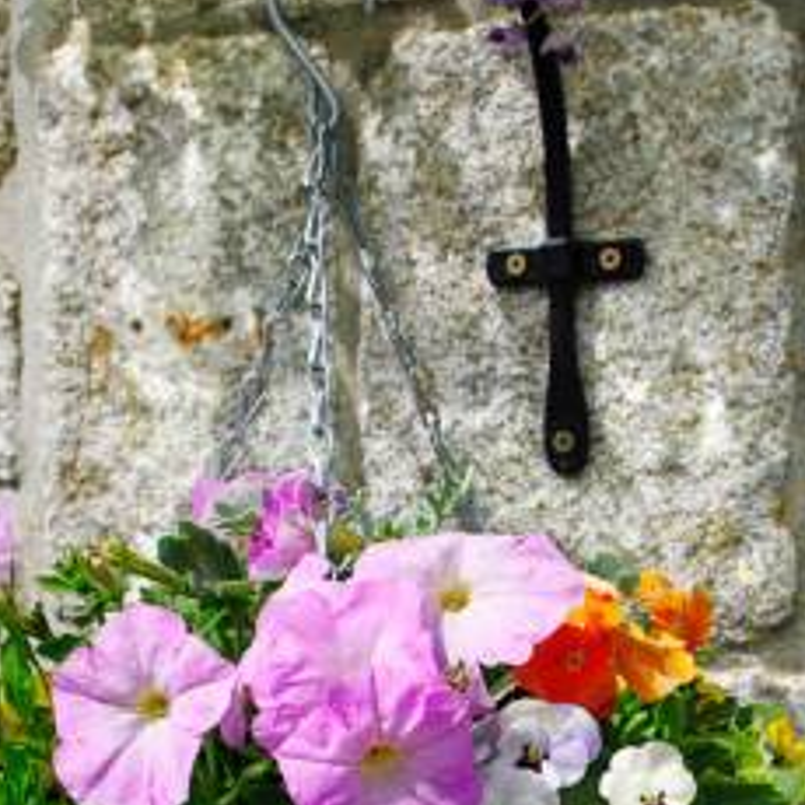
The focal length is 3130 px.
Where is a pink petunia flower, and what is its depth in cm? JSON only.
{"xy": [138, 715], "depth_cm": 143.4}
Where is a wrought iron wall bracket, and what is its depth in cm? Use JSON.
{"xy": [551, 89], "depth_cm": 169.4}
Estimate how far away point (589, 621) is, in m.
1.434
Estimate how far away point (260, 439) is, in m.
1.843
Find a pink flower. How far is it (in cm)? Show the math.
Pixel: (484, 589)
Opposite edges: (358, 561), (579, 603)
Apparent span = √((579 − 358)² + (603 − 561)²) = 225 px
Actual span ≈ 10.1 cm
Depth = focal length × actual span / apparent span = 3130 × 10.1 / 225 = 140.5 cm
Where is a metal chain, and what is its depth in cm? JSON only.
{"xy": [316, 288], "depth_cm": 179.8}
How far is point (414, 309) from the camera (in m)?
1.781
